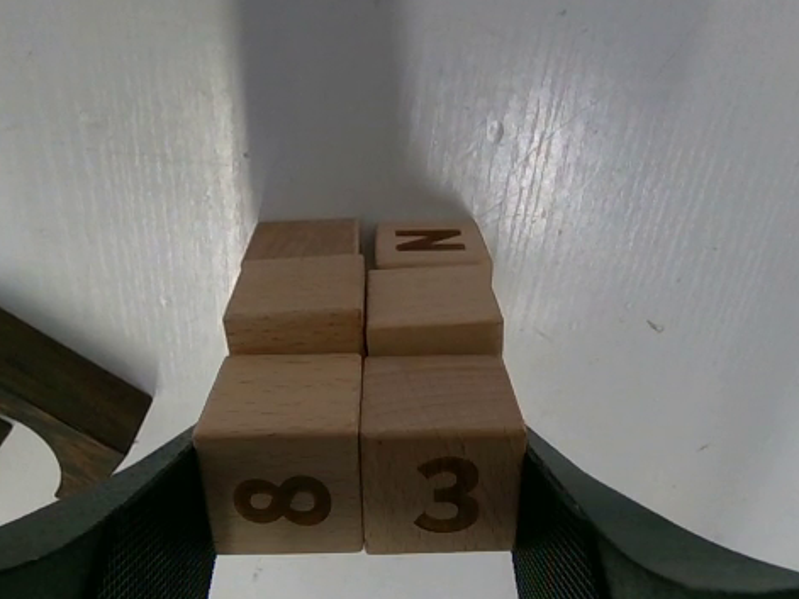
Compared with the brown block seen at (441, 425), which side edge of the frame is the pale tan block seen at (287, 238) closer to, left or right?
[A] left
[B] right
[A] left
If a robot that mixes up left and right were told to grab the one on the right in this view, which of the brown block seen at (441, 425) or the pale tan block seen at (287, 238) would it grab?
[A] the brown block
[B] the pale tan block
[B] the pale tan block
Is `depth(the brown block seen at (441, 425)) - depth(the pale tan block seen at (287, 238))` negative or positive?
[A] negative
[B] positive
[A] negative
